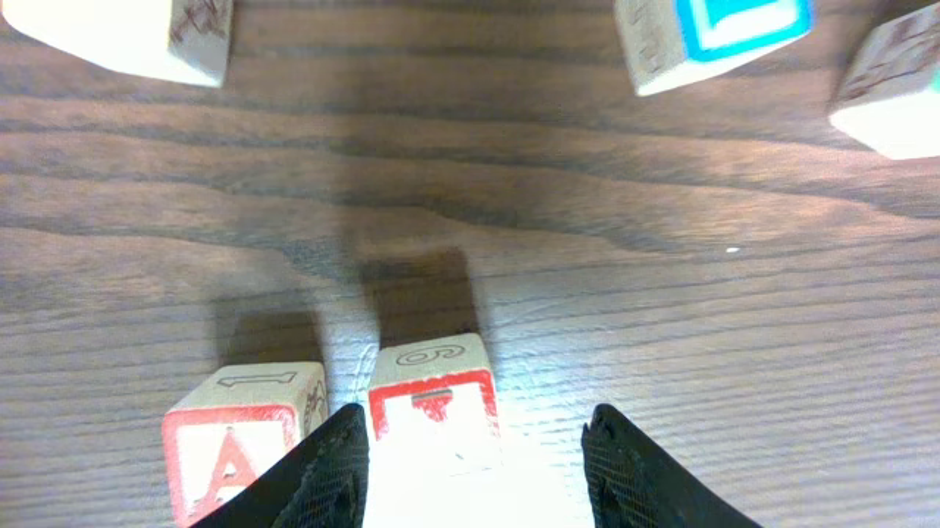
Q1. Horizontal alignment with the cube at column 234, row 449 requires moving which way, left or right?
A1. left

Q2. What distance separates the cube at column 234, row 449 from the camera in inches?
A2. 4.2 inches

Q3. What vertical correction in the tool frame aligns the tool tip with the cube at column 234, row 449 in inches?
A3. down 0.5 inches

